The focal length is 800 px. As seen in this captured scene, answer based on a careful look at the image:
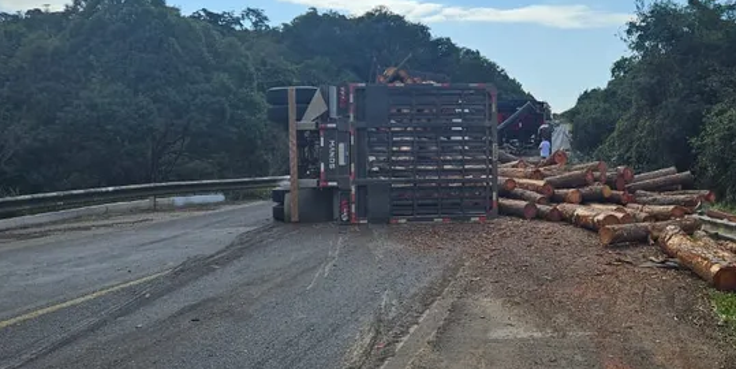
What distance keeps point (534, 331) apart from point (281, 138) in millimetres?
30426

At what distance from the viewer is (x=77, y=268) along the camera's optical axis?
1120 cm

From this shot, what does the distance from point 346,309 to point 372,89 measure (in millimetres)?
8288

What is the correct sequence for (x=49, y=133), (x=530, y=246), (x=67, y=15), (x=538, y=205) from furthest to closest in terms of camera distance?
1. (x=67, y=15)
2. (x=49, y=133)
3. (x=538, y=205)
4. (x=530, y=246)

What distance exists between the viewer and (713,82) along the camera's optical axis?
23.0 m

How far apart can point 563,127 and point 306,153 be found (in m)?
26.9

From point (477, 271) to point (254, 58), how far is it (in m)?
34.4

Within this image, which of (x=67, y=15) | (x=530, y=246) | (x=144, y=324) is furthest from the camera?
(x=67, y=15)

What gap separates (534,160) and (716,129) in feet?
26.9

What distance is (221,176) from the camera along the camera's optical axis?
106 feet

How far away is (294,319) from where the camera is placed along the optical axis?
790 centimetres

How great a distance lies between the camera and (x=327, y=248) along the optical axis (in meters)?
12.7

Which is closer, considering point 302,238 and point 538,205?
point 302,238

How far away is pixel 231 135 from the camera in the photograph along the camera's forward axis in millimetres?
31022

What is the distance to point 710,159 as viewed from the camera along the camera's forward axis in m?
20.9

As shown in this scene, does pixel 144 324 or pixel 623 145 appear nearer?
pixel 144 324

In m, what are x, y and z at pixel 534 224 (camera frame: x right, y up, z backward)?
(3.25, -0.79, -15.30)

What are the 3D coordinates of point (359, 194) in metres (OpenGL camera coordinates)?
(-0.13, -0.20, -16.03)

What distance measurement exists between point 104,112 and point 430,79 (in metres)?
12.7

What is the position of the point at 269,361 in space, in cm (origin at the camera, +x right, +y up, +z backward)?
(-75, -139, -648)

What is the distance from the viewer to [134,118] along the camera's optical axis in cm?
2718

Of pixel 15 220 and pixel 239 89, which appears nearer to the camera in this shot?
pixel 15 220

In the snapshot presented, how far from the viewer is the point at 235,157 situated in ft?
108
